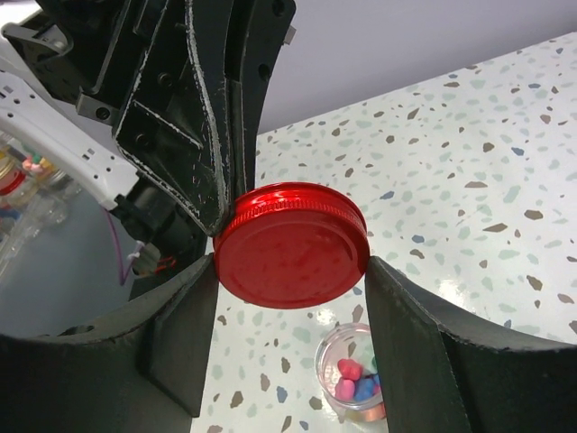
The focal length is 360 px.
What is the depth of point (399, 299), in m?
0.100
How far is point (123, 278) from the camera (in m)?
0.605
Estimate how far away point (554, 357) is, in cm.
4.5
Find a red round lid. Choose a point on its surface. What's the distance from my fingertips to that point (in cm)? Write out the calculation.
Where the fingertips would meet: pixel (292, 264), depth ~ 14.9 cm
Red round lid: pixel (293, 247), depth ~ 13.1 cm
Ahead = object depth - fingertip depth = 13.1 - 14.9 = -1.8 cm
Right of the fingertips ~ 0.1 cm
Down from the fingertips ~ -0.8 cm
Total distance = sqrt(ahead**2 + right**2 + down**2) = sqrt((-1.8)**2 + 0.1**2 + (-0.8)**2) = 2.0 cm
